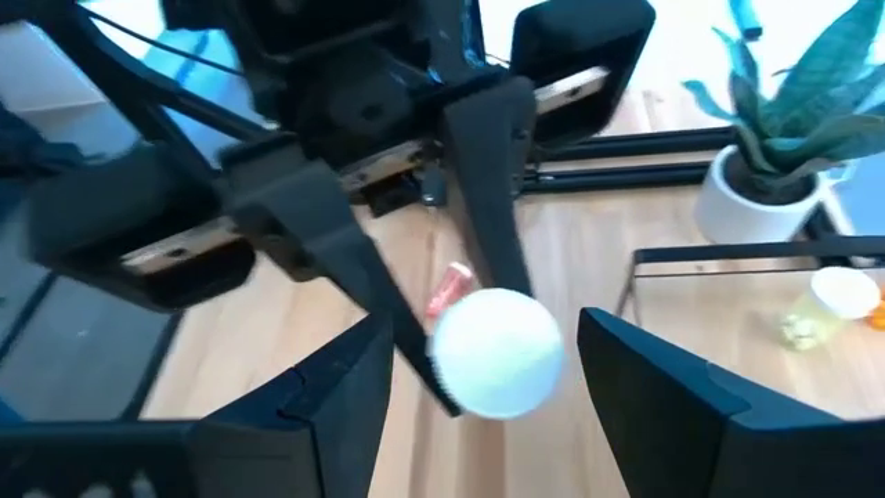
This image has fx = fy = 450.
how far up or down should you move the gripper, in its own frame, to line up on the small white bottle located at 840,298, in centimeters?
4.8 cm down.
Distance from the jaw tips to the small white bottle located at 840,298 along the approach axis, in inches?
About 4.4 in.
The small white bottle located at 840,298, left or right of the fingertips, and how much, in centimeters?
19.2 cm right.
